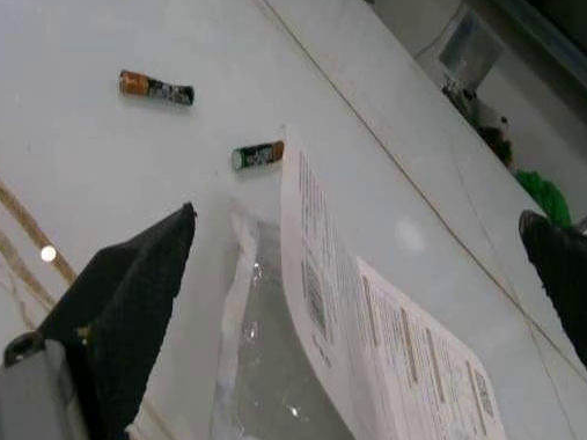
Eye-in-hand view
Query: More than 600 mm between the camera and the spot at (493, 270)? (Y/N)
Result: N.
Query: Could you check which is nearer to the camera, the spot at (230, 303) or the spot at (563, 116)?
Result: The spot at (230, 303) sits closer.
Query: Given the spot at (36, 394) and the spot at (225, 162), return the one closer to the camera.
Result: The spot at (36, 394), by the look of it.
